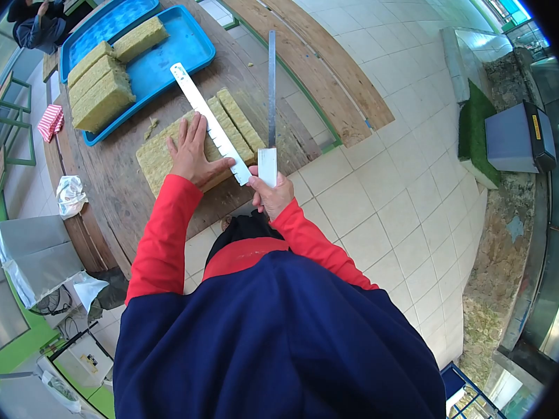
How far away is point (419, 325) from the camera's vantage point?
1.38 metres

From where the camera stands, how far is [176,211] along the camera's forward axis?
0.30m

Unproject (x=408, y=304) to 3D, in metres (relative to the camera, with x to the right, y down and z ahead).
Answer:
(1.039, 0.742, 1.350)

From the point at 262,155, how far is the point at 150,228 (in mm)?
226

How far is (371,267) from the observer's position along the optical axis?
1276 millimetres

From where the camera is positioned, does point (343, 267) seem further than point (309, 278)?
Yes

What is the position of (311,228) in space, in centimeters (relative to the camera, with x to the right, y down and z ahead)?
(5.5, 3.2, 36.5)

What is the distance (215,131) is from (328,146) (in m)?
0.91

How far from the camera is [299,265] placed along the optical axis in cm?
32.1

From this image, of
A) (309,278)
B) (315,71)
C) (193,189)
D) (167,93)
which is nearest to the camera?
(309,278)

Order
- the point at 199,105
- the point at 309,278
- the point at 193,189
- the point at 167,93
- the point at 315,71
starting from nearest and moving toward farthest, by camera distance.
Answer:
the point at 309,278 → the point at 193,189 → the point at 199,105 → the point at 167,93 → the point at 315,71

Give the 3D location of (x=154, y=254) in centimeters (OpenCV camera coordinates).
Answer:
(-18.3, 6.7, 27.2)

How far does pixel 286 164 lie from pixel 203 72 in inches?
12.25

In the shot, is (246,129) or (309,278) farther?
(246,129)

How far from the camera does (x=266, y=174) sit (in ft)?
1.25

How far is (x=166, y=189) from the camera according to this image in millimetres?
301

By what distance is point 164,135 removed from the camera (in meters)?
0.36

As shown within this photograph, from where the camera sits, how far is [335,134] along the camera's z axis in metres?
0.79

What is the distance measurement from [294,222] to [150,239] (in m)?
0.23

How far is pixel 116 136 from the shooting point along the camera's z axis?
414 millimetres

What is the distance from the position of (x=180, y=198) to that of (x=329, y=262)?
26.5 centimetres

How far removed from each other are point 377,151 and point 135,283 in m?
1.38
